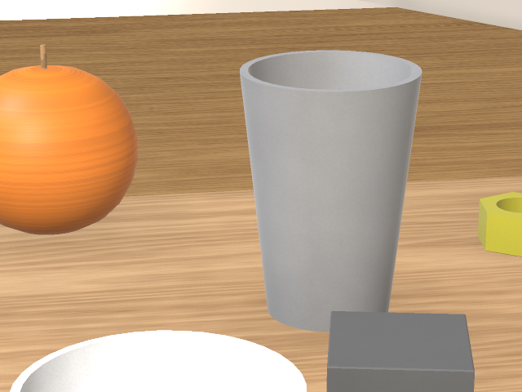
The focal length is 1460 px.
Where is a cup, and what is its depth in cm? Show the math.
Pixel: (329, 177)
Opposite edges: (254, 191), (404, 191)
Size in the image = 404 − 254 = 150 px
Real size ≈ 5.5 cm
Distance = focal length × real size ÷ size in the image = 1460 × 5.5 ÷ 150 = 53.5 cm
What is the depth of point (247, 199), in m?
0.681
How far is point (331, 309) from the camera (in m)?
0.530
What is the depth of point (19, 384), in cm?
43.7
